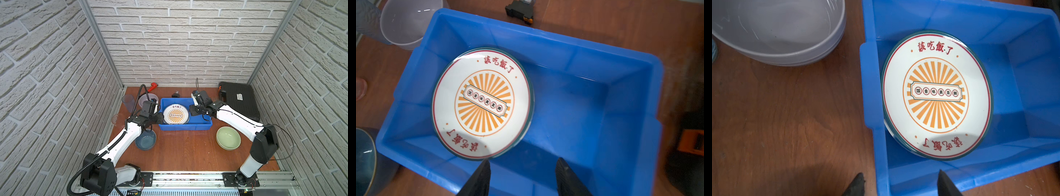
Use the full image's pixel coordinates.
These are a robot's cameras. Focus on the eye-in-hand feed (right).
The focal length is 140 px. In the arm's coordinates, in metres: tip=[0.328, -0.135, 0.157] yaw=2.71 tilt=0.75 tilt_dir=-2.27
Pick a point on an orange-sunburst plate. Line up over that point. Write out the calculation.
Orange-sunburst plate: at (935, 94)
Where the gripper would land: (889, 166)
Offset right in the picture ≈ 0.091 m
Offset up in the picture ≈ 0.092 m
Picture right, in the arm's axes = (cos(yaw), sin(yaw)) = (cos(2.71), sin(2.71)) = (-0.908, 0.418)
Picture up, in the arm's axes = (-sin(yaw), cos(yaw)) = (-0.418, -0.908)
Move = offset right × picture right + offset up × picture up = 0.091 × (-0.908, 0.418) + 0.092 × (-0.418, -0.908) = (-0.121, -0.045) m
Target = tip + move = (0.328, -0.135) + (-0.121, -0.045) = (0.207, -0.180) m
Distance to move = √((-0.121)² + (-0.045)²) = 0.129 m
Lined up to begin with (within 0.02 m)? 0.129 ≥ 0.02, so no
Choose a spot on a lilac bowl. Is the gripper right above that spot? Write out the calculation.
Lilac bowl: at (770, 18)
Where the gripper would land: (889, 166)
Offset right in the picture ≈ -0.178 m
Offset up in the picture ≈ 0.199 m
Picture right, in the arm's axes = (cos(yaw), sin(yaw)) = (cos(2.71), sin(2.71)) = (-0.908, 0.418)
Picture up, in the arm's axes = (-sin(yaw), cos(yaw)) = (-0.418, -0.908)
Move = offset right × picture right + offset up × picture up = -0.178 × (-0.908, 0.418) + 0.199 × (-0.418, -0.908) = (0.078, -0.255) m
Target = tip + move = (0.328, -0.135) + (0.078, -0.255) = (0.406, -0.390) m
Distance to move = √(0.078² + (-0.255)²) = 0.267 m
Lined up (within 0.02 m)? 0.267 ≥ 0.02, so no
